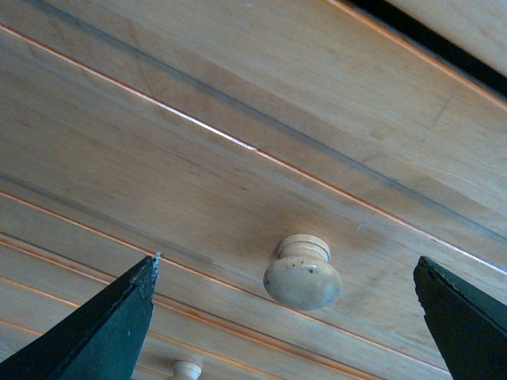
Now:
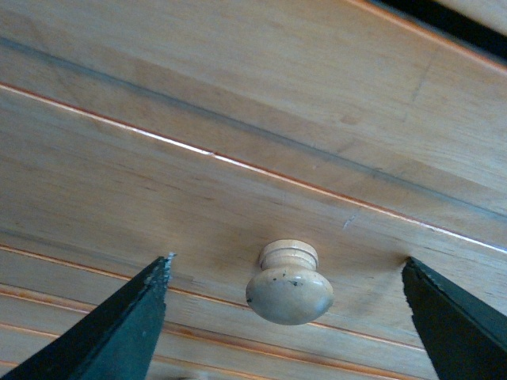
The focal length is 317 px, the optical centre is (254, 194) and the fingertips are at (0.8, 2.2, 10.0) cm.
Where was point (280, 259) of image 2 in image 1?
[298, 250]
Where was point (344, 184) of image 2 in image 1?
[364, 189]
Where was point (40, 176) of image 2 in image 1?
[100, 150]
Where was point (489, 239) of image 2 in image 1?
[484, 255]
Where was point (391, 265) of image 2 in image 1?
[393, 269]
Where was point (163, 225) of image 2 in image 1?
[197, 207]
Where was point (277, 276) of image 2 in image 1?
[296, 263]
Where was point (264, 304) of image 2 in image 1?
[281, 286]
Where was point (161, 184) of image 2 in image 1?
[205, 170]
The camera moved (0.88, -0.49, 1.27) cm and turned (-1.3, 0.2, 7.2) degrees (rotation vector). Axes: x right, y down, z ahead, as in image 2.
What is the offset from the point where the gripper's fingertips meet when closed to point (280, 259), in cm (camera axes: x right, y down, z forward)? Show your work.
In image 1: (298, 250)
Lens distortion: small
Without the rotation = (298, 250) rotated by (1.3, -0.2, -7.2) degrees = (303, 237)
Disparity in x = 303 - 280 = 23 px
Pixels from centre = 303 - 254 = 49 px
Depth = (focal length * move right - pixels from centre * move ahead) / disparity = (317 * 0.88 - 49 * 1.27) / 23 = (278.96 - 62.23) / 23 = 216.73 / 23 = 9.4 cm
Right of the camera = (x - centre x) * depth / focal length = (280 - 254) * 9.4 / 317 = 0.8 cm
Down from the camera = (y - centre y) * depth / focal length = (259 - 194) * 9.4 / 317 = 1.9 cm
From the fingertips = (right, down, depth) - fingertips = (0.8, 1.9, 9.4) - (0.8, 2.2, 10.0) = (0.0, -0.3, -0.6) cm
Between the fingers? yes
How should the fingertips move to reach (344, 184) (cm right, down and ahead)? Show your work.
In image 1: (364, 189)
Lens distortion: small
Without the rotation = (364, 189) rotated by (1.3, -0.2, -7.2) degrees = (361, 168)
Disparity in x = 361 - 344 = 17 px
Pixels from centre = 361 - 254 = 107 px
Depth = (focal length * move right - pixels from centre * move ahead) / disparity = (317 * 0.88 - 107 * 1.27) / 17 = (278.96 - 135.89) / 17 = 143.07 / 17 = 8.4 cm
Right of the camera = (x - centre x) * depth / focal length = (344 - 254) * 8.4 / 317 = 2.4 cm
Down from the camera = (y - centre y) * depth / focal length = (184 - 194) * 8.4 / 317 = -0.3 cm
From the fingertips = (right, down, depth) - fingertips = (2.4, -0.3, 8.4) - (0.8, 2.2, 10.0) = (1.6, -2.5, -1.6) cm
Between the fingers? no
